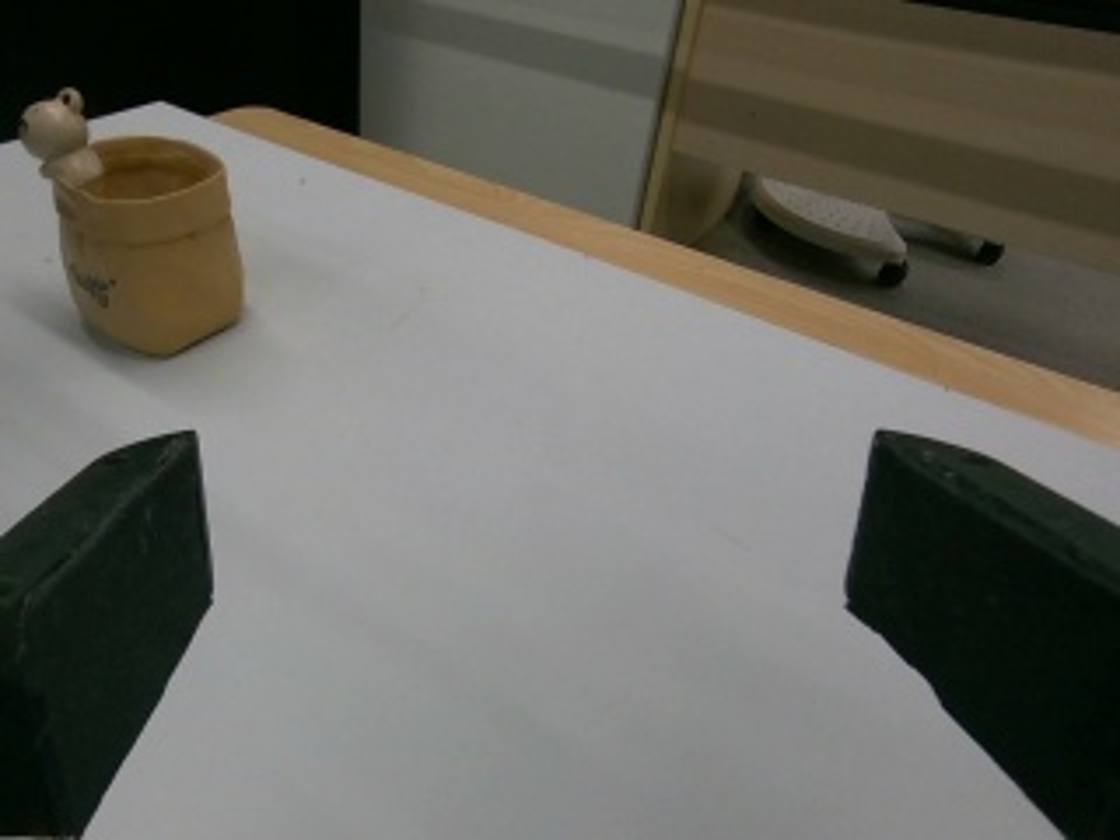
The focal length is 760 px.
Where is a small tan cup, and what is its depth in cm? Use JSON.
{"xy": [148, 253], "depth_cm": 31.8}
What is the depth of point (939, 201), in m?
1.249
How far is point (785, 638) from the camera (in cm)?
25.1
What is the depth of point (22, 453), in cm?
29.7
